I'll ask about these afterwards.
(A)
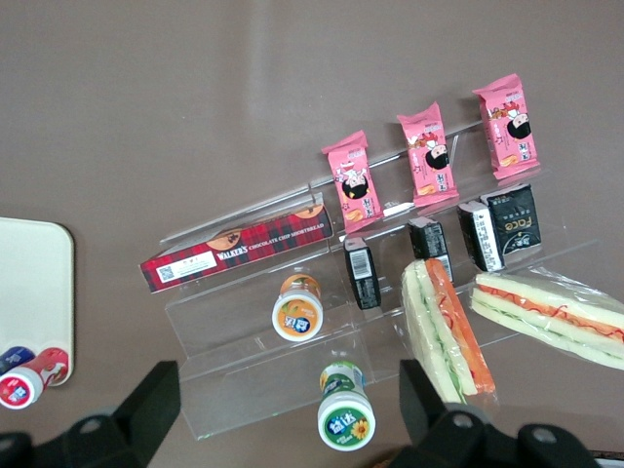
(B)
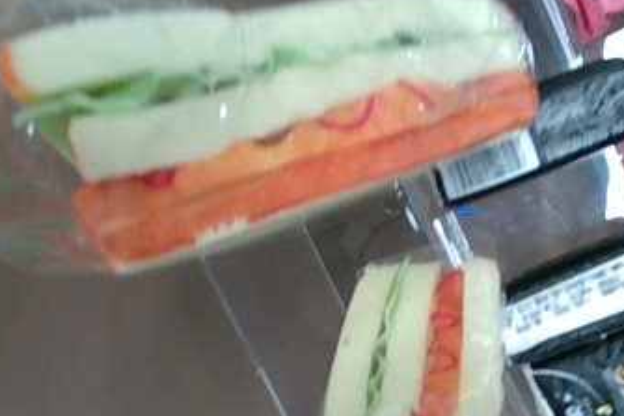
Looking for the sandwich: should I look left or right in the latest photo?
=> left
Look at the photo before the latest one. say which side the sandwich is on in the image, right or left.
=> right
